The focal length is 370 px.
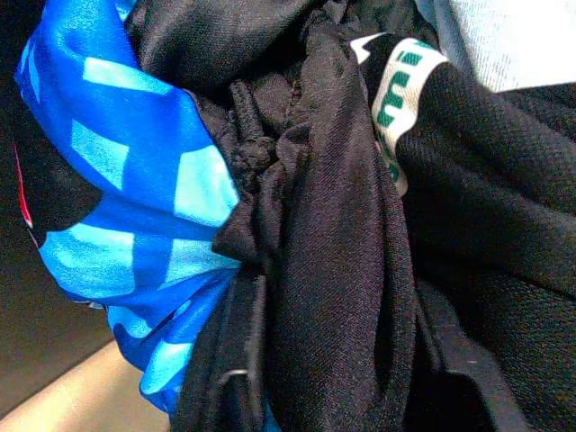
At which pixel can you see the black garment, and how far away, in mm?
(342, 270), 72 mm

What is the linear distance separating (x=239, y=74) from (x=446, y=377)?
8.5 cm

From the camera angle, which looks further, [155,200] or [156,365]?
[156,365]

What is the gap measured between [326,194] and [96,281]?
65mm

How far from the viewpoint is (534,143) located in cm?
6.6

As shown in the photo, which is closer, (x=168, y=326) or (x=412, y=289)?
(x=412, y=289)

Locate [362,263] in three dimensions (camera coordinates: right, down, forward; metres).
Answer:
(0.015, 0.010, 0.073)

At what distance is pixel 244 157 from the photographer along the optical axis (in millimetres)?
87

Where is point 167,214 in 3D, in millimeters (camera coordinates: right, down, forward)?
(-29, 1, 87)

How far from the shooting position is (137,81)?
0.082 meters

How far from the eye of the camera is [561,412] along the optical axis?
69mm

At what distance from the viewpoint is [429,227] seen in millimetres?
87

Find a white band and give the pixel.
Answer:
(399, 90)

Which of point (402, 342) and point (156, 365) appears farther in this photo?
point (156, 365)

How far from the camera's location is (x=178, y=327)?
3.94 inches

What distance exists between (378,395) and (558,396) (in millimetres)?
35

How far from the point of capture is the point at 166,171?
83mm

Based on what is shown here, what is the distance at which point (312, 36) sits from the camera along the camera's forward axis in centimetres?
10.2

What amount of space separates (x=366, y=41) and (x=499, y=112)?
48 mm
